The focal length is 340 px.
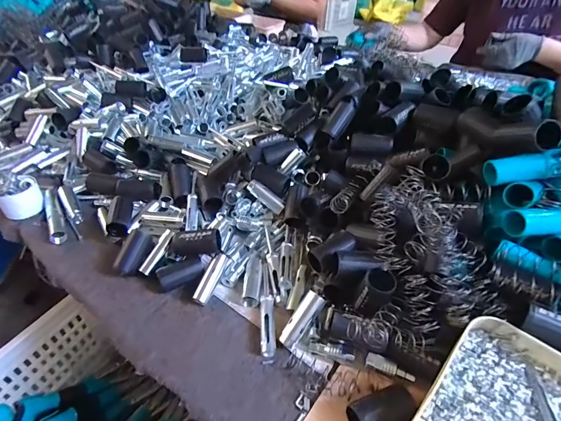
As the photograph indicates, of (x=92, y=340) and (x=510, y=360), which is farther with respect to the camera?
(x=92, y=340)

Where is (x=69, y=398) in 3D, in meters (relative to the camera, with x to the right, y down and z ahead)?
(-0.490, 0.435, 0.755)

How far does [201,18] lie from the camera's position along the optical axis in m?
0.97

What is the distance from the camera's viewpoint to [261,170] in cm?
57.6

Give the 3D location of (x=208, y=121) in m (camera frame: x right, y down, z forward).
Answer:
(-0.163, -0.198, 0.749)

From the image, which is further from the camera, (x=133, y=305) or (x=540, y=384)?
(x=133, y=305)

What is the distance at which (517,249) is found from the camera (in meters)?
0.39

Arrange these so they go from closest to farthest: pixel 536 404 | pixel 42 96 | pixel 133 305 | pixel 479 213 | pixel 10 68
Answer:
pixel 536 404 → pixel 479 213 → pixel 133 305 → pixel 42 96 → pixel 10 68

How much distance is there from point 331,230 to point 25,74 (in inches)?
34.60

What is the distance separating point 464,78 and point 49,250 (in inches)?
46.50

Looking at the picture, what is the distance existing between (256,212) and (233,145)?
18.2 centimetres

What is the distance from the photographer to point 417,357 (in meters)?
0.38

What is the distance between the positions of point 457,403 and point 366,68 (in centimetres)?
64.8

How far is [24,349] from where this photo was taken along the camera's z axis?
69.1 centimetres

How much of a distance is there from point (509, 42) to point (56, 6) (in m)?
1.49

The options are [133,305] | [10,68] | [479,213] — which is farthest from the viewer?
[10,68]

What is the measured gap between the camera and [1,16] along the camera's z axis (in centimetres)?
107.3

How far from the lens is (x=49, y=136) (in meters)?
0.68

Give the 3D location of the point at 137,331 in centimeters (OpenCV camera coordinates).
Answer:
(-18.2, 15.3, 42.0)

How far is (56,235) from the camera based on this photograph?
0.51 metres

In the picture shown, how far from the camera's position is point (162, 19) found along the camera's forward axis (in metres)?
0.92

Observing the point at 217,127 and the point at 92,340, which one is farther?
the point at 92,340

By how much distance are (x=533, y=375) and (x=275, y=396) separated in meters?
0.25
